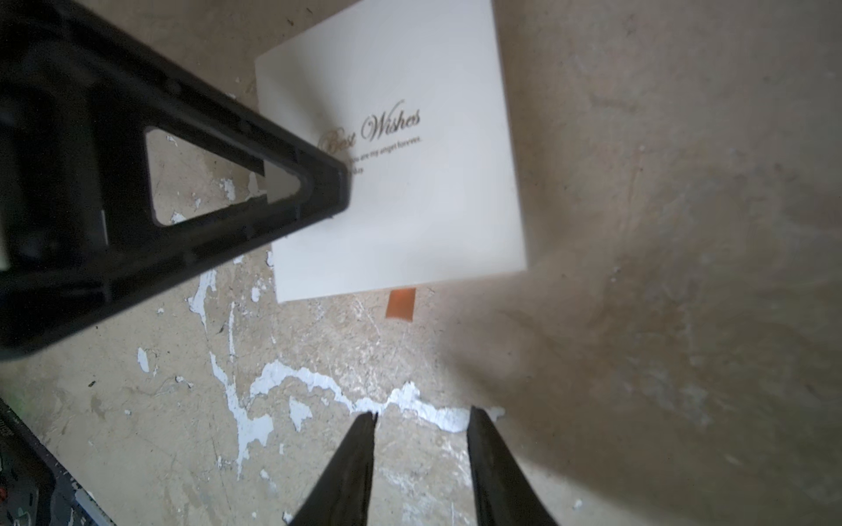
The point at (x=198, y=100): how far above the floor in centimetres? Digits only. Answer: 7.5
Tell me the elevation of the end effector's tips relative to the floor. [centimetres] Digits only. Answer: 3.3
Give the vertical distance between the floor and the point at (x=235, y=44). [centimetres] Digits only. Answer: 0.0
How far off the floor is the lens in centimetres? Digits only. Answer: 12.2
